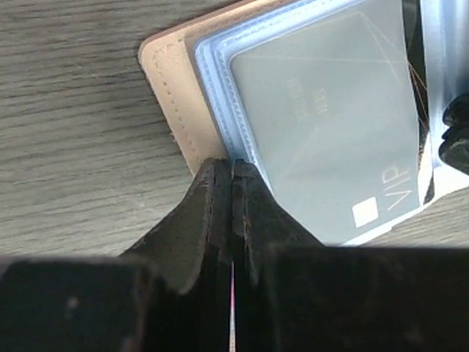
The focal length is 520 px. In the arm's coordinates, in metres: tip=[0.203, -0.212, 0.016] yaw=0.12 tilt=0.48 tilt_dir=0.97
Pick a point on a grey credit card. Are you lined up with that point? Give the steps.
Grey credit card: pixel (333, 92)
Going straight down, the gripper lands at: (224, 161)
Error right in the picture ≈ 0.030 m
Error up in the picture ≈ 0.022 m
Picture right, in the arm's axes = (cos(yaw), sin(yaw)) = (cos(0.12), sin(0.12)) = (0.993, 0.120)
Picture up, in the arm's axes = (-sin(yaw), cos(yaw)) = (-0.120, 0.993)
Move = error right × picture right + error up × picture up = 0.030 × (0.993, 0.120) + 0.022 × (-0.120, 0.993) = (0.027, 0.025) m
New position = tip + move = (0.203, -0.212) + (0.027, 0.025) = (0.230, -0.187) m
Distance to move = √(0.027² + 0.025²) = 0.037 m
Lined up (within 0.02 m)? 0.037 ≥ 0.02, so no
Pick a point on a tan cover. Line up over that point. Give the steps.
Tan cover: pixel (166, 54)
Going straight down, the gripper lands at: (224, 161)
Error right in the picture ≈ -0.016 m
Error up in the picture ≈ 0.038 m
Picture right, in the arm's axes = (cos(yaw), sin(yaw)) = (cos(0.12), sin(0.12)) = (0.993, 0.120)
Picture up, in the arm's axes = (-sin(yaw), cos(yaw)) = (-0.120, 0.993)
Move = error right × picture right + error up × picture up = -0.016 × (0.993, 0.120) + 0.038 × (-0.120, 0.993) = (-0.020, 0.036) m
New position = tip + move = (0.203, -0.212) + (-0.020, 0.036) = (0.183, -0.176) m
Distance to move = √((-0.020)² + 0.036²) = 0.041 m
Lined up already (within 0.02 m)? 0.041 ≥ 0.02, so no
